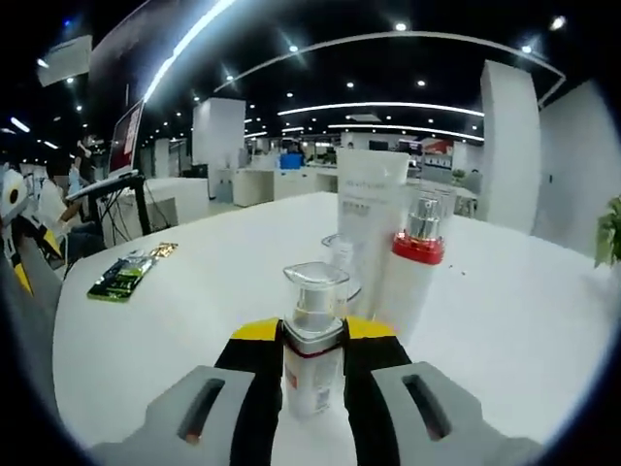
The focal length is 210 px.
Could you estimate how far point (459, 107) is from the camera?
[1] 2.5 feet
[2] 5.1 feet
[3] 1.2 feet
[4] 10.2 feet
Answer:
4
Could you estimate how far point (150, 321) is from the camera?
[1] 0.8 feet
[2] 1.2 feet
[3] 0.6 feet
[4] 0.4 feet
Answer:
3
Could you estimate how far point (275, 133) is from the camera?
[1] 17.6 feet
[2] 36.4 feet
[3] 8.5 feet
Answer:
1
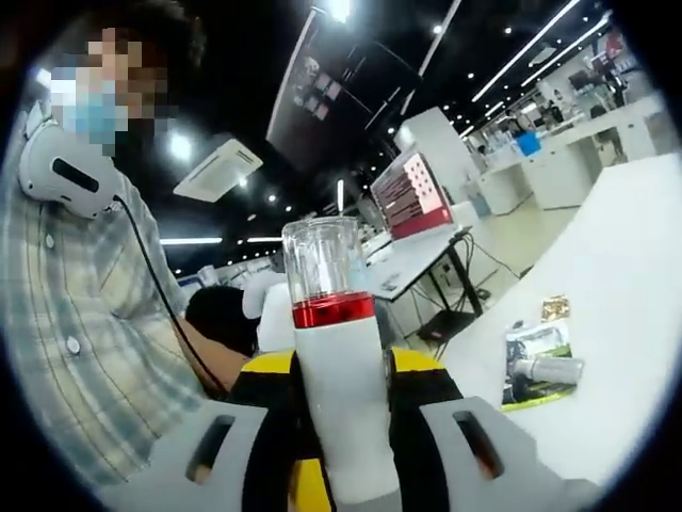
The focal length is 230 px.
Could you estimate how far point (489, 138) is from the camera?
[1] 12.9 feet
[2] 22.5 feet
Answer:
1
Could you estimate how far point (395, 196) is from the camera?
[1] 4.9 feet
[2] 2.3 feet
Answer:
2
Could you estimate how far point (212, 146) is from the camera?
[1] 41.4 feet
[2] 11.7 feet
[3] 22.0 feet
[4] 6.2 feet
Answer:
4
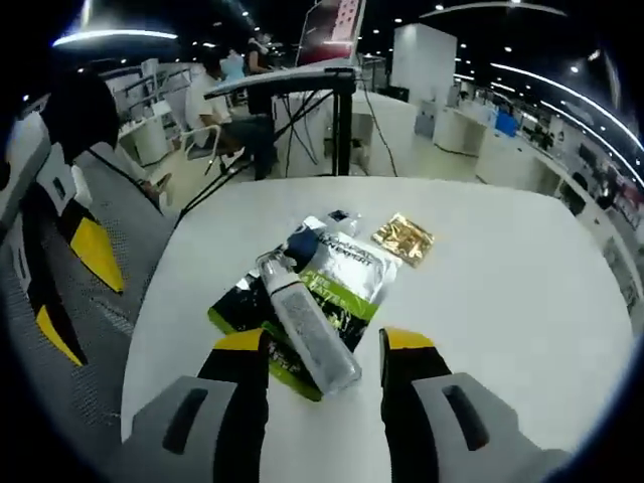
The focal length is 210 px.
Could you estimate how far point (393, 309) is from the camera?
[1] 0.8 feet
[2] 0.6 feet
[3] 1.2 feet
Answer:
2
Could you estimate how far point (457, 159) is from the camera?
[1] 5.8 feet
[2] 8.8 feet
Answer:
2
Could you estimate how far point (371, 394) is from the camera?
[1] 0.4 feet
[2] 0.2 feet
Answer:
1
